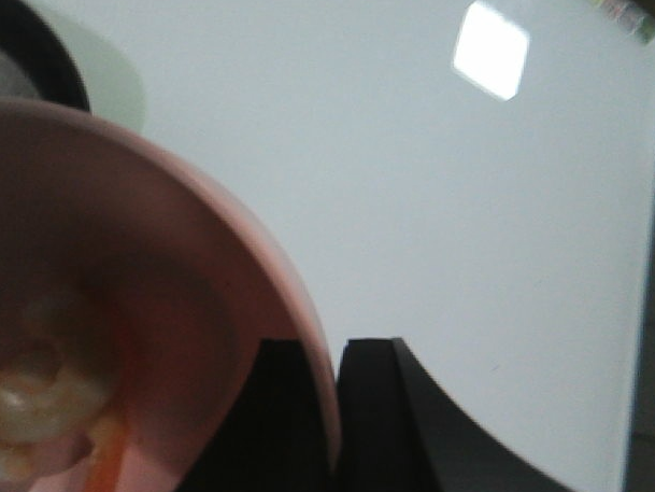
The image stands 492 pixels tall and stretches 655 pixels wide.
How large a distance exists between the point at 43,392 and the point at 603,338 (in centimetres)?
50.7

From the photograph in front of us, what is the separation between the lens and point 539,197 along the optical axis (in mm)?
517

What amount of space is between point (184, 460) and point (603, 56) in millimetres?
634

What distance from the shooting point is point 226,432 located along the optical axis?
0.081 m

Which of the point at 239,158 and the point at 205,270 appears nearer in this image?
the point at 205,270

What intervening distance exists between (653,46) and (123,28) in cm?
62.2

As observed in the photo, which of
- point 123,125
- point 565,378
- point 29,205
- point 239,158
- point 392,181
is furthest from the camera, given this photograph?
point 565,378

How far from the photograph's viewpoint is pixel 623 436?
50.8 cm

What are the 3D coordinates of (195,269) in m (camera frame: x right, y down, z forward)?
(-0.039, 0.007, 0.154)

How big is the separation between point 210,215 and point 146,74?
0.858 ft

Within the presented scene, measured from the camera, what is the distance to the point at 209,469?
73 millimetres

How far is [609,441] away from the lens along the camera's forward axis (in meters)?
0.499

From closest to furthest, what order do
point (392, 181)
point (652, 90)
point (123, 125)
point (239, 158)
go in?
point (123, 125)
point (239, 158)
point (392, 181)
point (652, 90)

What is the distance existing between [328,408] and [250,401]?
13mm

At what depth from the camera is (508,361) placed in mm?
460

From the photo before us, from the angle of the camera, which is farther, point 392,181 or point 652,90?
point 652,90

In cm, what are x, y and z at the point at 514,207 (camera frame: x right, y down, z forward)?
(17.5, -3.6, 49.9)

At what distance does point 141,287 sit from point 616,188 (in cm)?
55.8

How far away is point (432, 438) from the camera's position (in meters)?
0.078

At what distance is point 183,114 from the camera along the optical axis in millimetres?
370

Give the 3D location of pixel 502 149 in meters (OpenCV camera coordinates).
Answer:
(0.167, -0.092, 0.508)

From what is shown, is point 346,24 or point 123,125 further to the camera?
point 346,24

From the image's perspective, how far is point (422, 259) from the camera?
439 mm
